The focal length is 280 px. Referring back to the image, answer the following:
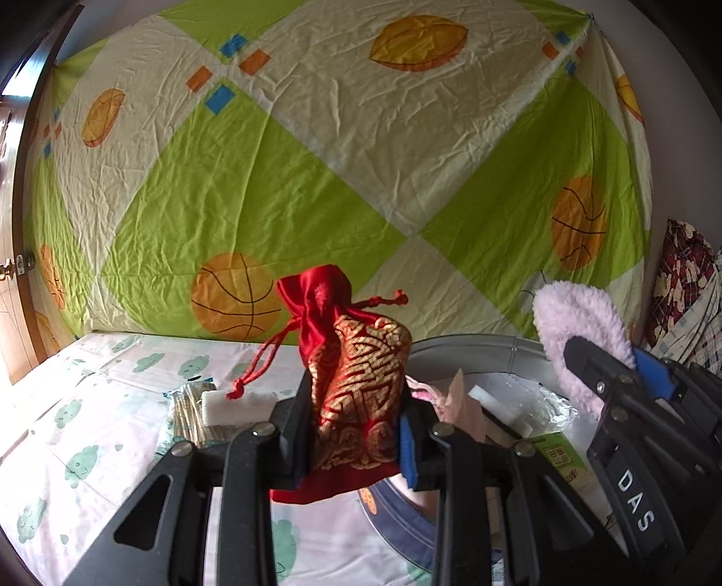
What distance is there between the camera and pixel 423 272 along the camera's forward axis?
37.1 cm

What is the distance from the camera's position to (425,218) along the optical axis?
331 millimetres

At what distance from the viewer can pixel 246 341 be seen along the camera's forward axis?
41.9 centimetres

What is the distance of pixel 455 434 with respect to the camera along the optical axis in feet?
0.25

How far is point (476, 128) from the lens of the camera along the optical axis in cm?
27.8

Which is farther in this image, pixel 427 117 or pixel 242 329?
pixel 242 329

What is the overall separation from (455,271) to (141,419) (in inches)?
17.80

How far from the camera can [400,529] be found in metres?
0.12

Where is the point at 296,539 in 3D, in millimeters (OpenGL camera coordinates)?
(-39, -160, -137)

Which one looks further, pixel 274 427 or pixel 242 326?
pixel 242 326

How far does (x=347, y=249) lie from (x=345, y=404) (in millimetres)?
280

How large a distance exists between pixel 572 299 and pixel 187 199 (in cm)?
42.5

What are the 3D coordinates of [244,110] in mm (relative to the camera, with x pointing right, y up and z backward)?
(-141, 258, -272)

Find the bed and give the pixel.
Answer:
(67, 432)

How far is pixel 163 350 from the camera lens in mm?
389

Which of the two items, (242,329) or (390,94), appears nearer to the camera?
(390,94)

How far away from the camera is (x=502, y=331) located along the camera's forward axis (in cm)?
39.1

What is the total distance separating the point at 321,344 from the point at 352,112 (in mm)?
303

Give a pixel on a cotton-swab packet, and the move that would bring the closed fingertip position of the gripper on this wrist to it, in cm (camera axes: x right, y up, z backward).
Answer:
(189, 415), offset (-16.6, -7.5, -10.0)
